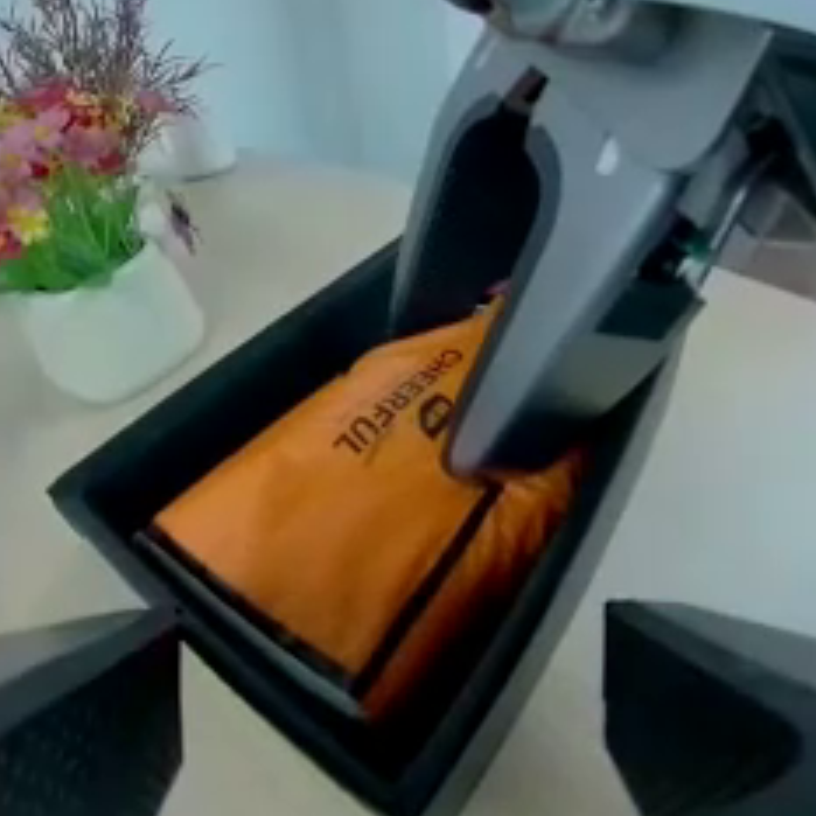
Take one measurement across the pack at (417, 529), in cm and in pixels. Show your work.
Physical size ~ 7.9 cm
Opposite edges: (310, 395), (481, 609)
Apparent size = sqrt((481 - 310)**2 + (609 - 395)**2) = 274 px
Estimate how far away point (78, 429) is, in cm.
30.3
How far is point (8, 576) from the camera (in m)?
0.220
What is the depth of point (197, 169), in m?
0.695
